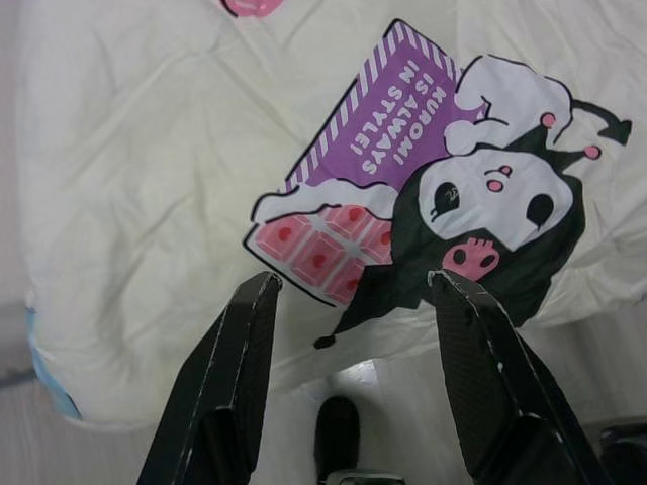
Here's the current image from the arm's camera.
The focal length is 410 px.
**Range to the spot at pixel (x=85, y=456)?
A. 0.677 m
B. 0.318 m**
A.

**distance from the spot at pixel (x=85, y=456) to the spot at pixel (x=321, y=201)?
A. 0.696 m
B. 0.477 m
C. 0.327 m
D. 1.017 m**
A.

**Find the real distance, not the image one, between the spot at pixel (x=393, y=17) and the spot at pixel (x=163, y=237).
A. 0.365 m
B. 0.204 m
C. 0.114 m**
B.

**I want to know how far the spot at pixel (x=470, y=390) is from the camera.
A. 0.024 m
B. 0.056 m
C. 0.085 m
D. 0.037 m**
C.

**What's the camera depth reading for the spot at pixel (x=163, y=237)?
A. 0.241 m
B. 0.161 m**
A.

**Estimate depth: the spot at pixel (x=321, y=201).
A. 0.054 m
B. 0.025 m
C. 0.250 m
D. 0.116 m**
C.

